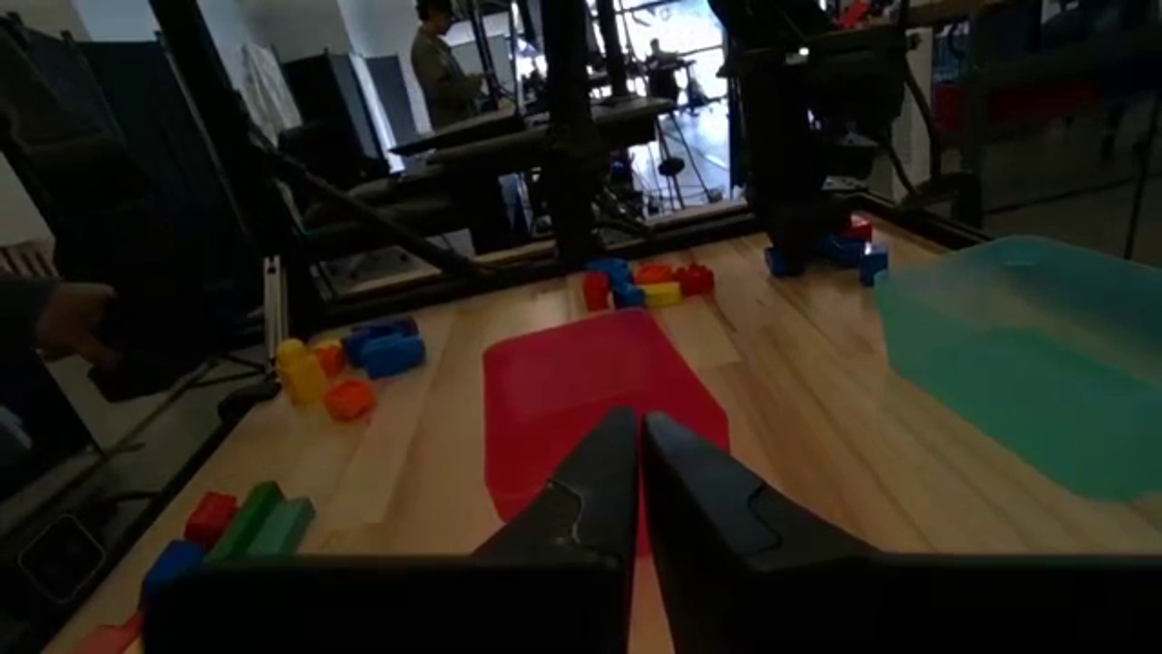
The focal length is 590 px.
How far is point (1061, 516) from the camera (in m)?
0.284
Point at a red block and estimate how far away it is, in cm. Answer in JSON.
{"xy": [207, 524], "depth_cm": 37.5}
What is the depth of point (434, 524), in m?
0.376
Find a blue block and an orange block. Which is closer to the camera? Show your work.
Blue block: pixel (393, 355), depth ≈ 58.8 cm
Orange block: pixel (349, 400), depth ≈ 52.7 cm
Depths: 52.7 < 58.8
Answer: orange block
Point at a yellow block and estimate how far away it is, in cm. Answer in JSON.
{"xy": [663, 293], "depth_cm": 60.1}
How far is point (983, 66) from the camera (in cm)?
287.8
